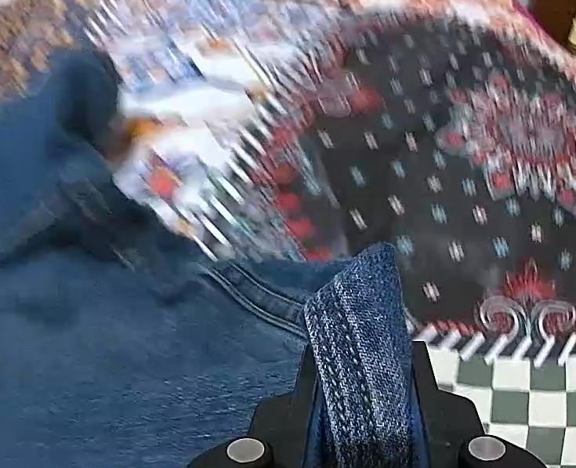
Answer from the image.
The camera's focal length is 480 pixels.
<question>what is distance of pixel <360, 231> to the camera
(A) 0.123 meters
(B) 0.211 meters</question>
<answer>B</answer>
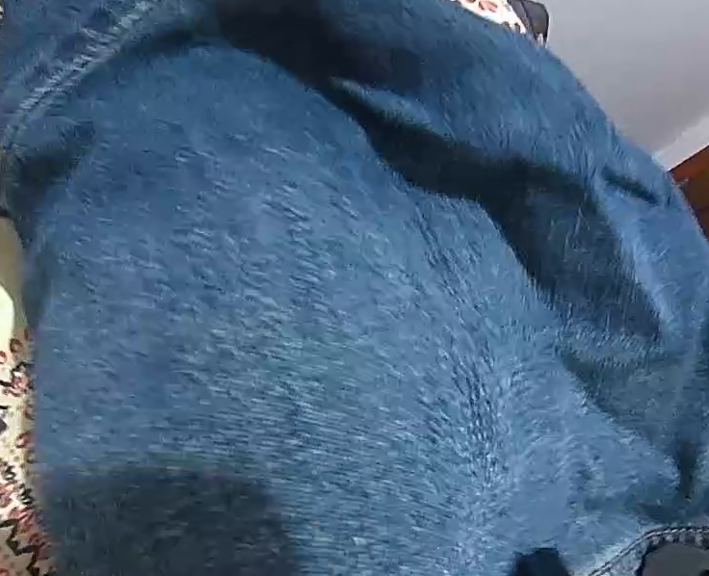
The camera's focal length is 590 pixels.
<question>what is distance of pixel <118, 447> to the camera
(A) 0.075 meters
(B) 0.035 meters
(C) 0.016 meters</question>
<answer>A</answer>
